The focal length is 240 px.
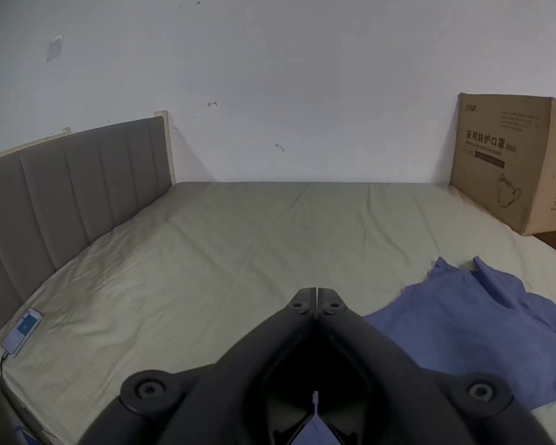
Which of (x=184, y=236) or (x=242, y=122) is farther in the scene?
(x=242, y=122)

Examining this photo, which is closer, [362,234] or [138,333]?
[138,333]

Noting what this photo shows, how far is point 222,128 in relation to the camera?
112.0 centimetres

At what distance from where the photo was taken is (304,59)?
921 millimetres

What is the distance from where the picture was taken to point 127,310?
45.2cm

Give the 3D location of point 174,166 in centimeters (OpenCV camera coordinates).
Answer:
(-57.4, -28.7, 123.3)

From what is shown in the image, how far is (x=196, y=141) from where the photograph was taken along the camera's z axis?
1163mm

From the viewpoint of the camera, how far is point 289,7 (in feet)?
2.649

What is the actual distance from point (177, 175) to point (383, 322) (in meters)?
1.212

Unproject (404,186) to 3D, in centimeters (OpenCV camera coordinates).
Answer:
(61.1, -16.3, 105.1)

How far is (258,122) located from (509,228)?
117.8 cm

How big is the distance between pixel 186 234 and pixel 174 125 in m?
0.707

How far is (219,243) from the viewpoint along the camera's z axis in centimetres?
69.3

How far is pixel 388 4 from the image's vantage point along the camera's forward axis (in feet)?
2.365

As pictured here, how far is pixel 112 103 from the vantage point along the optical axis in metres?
1.107

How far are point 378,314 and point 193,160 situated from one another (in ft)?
3.712

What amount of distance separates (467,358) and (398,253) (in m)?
0.346

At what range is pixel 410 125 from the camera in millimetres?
991

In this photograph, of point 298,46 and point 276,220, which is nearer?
point 276,220

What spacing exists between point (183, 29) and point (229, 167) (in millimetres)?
772

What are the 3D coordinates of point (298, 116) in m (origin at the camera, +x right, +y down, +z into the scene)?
(0.087, -0.493, 1.049)

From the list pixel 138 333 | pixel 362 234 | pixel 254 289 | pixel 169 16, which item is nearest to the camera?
pixel 138 333

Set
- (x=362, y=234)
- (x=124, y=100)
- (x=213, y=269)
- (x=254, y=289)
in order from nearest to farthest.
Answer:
(x=254, y=289), (x=213, y=269), (x=362, y=234), (x=124, y=100)
